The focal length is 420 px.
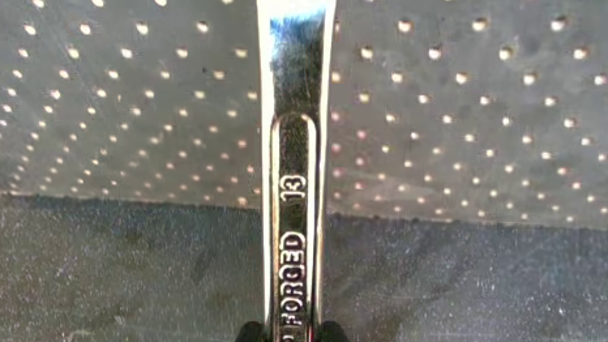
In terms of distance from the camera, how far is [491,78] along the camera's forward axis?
179 millimetres

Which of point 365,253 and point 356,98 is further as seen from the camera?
point 365,253

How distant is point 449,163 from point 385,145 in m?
0.036

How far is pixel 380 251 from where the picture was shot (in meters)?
0.281

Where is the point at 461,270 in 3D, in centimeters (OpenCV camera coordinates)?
(10.0, 6.4, 27.2)

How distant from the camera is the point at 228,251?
0.289 metres

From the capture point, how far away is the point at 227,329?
0.870 ft

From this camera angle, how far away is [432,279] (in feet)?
0.887

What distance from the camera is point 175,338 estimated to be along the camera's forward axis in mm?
265

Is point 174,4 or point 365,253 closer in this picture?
point 174,4

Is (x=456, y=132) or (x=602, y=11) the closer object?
(x=602, y=11)

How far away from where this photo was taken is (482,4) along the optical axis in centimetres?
15.1

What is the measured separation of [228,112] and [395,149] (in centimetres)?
8.9

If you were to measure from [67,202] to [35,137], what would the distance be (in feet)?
0.268

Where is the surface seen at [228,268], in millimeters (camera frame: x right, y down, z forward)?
(-51, 66, 283)

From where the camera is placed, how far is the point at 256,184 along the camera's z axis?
10.74 inches

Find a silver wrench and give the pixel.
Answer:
(292, 154)

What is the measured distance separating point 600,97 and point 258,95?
0.144 meters

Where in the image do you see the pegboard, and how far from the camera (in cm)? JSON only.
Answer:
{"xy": [499, 102], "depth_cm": 18.9}
